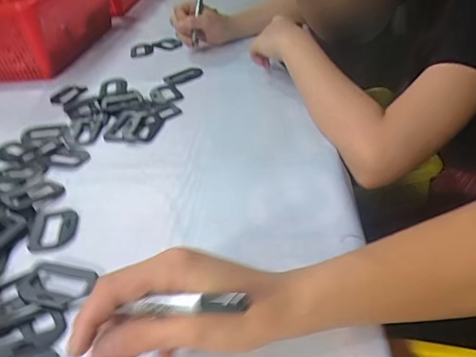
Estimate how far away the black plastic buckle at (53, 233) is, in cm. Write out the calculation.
Opposite edges: (29, 230), (77, 230)
Actual size ≈ 4.6 cm
Size in the image = 77 − 29 = 48 px
Focal length ≈ 440 px
Distance = focal length × actual size ÷ size in the image = 440 × 4.6 ÷ 48 = 42.2 cm
